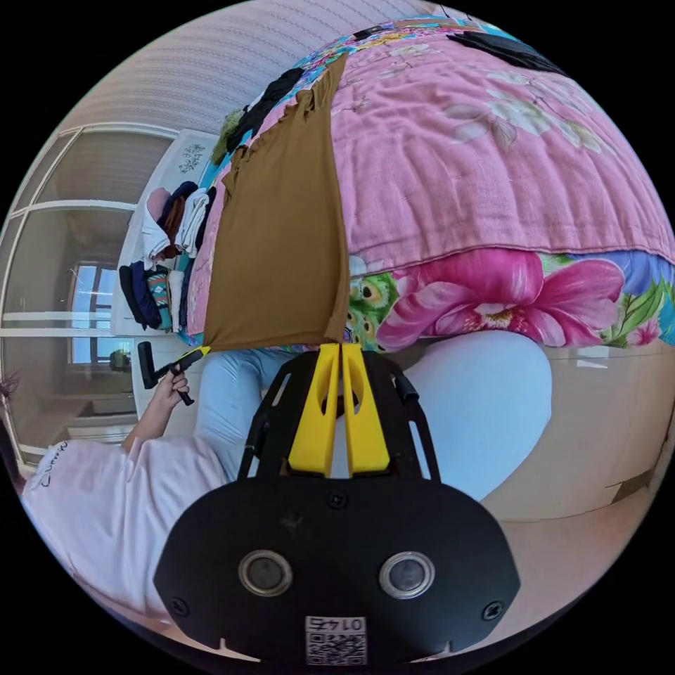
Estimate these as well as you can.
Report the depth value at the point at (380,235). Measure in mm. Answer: 165 mm
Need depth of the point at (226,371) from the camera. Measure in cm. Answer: 45.0 cm
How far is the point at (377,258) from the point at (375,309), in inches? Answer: 2.0 in
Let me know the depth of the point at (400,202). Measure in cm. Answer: 14.5 cm
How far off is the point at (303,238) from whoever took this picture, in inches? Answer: 8.2 in
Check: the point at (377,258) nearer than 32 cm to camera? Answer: Yes
